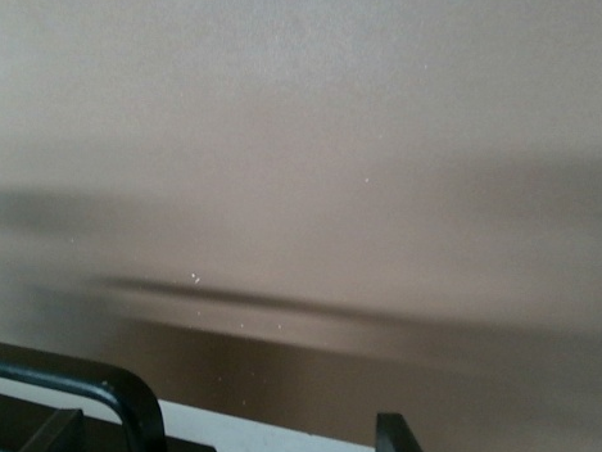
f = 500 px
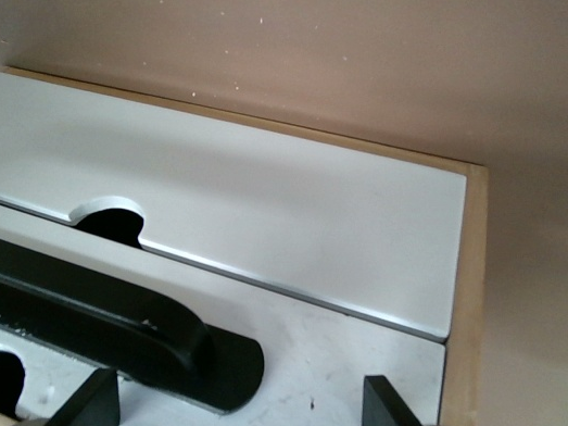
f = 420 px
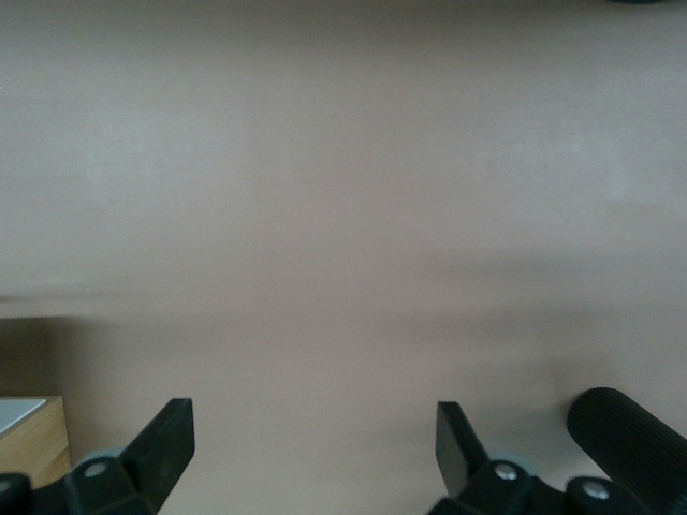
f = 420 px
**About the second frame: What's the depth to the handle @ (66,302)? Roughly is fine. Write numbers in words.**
fourteen centimetres

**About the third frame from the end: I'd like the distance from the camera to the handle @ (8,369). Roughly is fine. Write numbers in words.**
nineteen centimetres

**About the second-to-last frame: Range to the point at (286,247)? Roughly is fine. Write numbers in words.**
nineteen centimetres

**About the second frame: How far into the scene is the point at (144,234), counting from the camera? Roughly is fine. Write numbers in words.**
nineteen centimetres

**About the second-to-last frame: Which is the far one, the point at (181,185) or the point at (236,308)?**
the point at (181,185)

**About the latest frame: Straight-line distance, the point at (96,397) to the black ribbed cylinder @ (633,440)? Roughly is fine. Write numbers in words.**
sixty-nine centimetres

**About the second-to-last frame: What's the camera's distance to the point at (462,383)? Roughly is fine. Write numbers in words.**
fifteen centimetres

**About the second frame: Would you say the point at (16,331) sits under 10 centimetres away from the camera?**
no

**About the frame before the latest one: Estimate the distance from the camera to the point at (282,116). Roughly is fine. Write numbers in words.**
twenty-six centimetres

